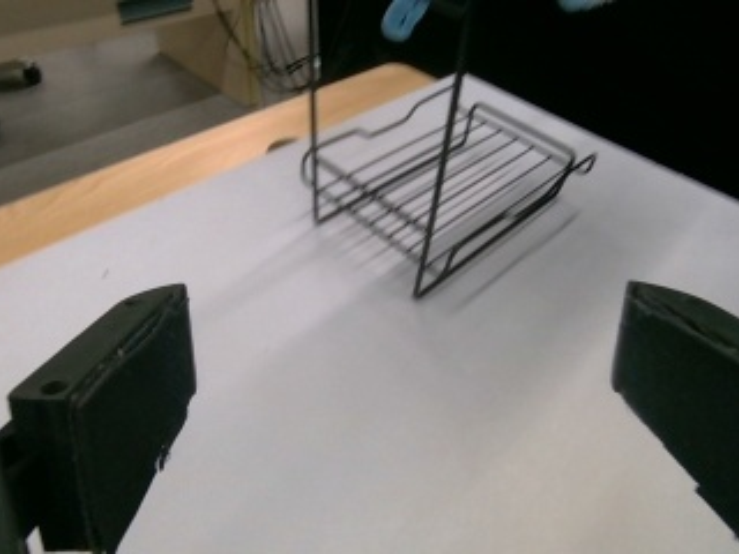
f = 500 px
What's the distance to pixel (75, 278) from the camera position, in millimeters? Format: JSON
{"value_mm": 336}
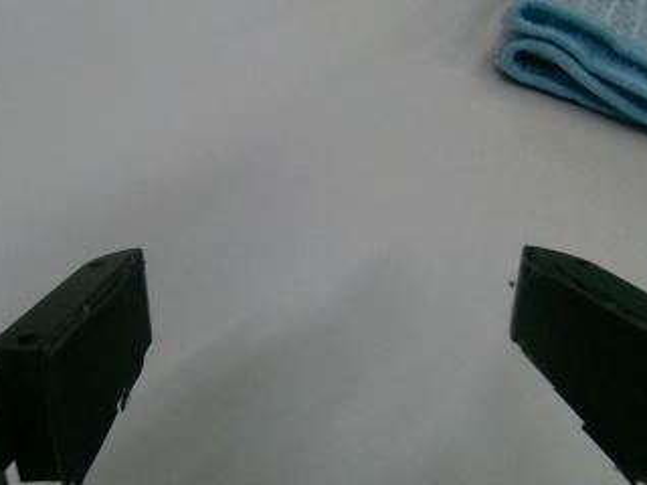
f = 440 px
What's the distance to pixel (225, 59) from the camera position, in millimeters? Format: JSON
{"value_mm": 213}
